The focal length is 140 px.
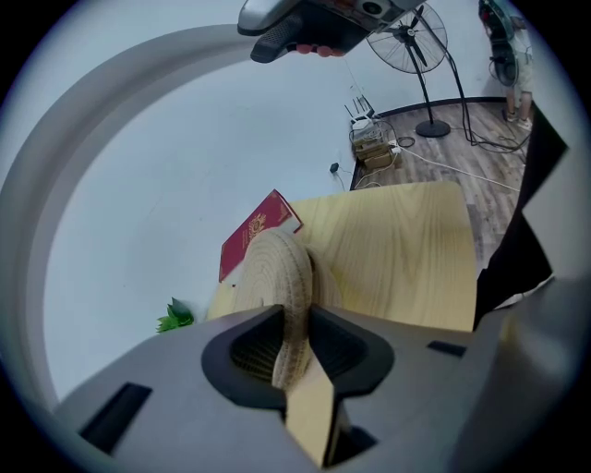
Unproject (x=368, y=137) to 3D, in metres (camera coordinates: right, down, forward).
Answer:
(0.715, -0.973, 1.103)

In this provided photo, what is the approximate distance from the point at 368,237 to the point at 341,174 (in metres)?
1.087

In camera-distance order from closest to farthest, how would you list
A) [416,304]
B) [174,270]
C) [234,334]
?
[234,334] < [416,304] < [174,270]

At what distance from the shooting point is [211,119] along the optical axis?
0.413 meters

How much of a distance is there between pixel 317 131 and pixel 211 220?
95.3 cm

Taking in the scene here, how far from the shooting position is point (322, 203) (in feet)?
1.093

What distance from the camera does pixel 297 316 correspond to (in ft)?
0.346

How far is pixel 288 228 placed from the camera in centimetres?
32.9

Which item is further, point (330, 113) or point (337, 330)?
point (330, 113)

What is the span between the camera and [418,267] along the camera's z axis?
0.152 meters

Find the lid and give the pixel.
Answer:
(278,268)

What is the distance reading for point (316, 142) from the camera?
87.5 cm

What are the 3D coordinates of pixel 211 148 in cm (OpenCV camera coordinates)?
(-32.2, -33.7, 43.1)

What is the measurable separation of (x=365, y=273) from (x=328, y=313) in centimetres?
13.2

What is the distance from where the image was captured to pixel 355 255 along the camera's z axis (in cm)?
22.1

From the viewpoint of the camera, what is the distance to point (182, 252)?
39.1 cm

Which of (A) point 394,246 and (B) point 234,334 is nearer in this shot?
(B) point 234,334

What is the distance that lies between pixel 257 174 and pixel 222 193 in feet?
0.611
